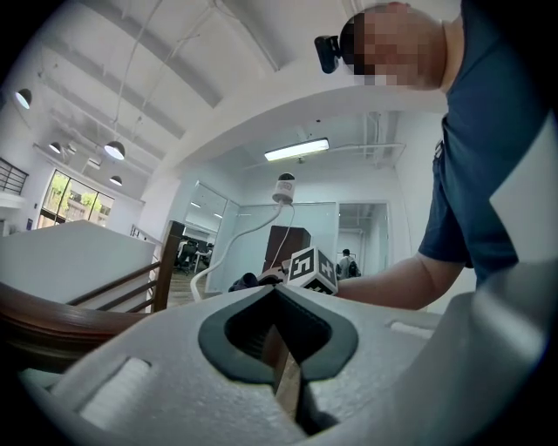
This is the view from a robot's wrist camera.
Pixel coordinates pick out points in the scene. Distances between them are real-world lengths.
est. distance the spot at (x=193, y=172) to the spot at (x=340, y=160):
10 ft
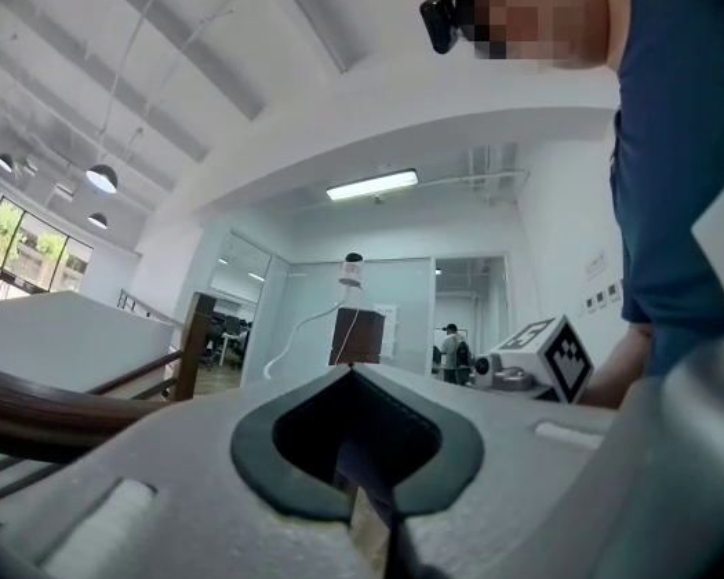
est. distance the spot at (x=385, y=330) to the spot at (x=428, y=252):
4 ft
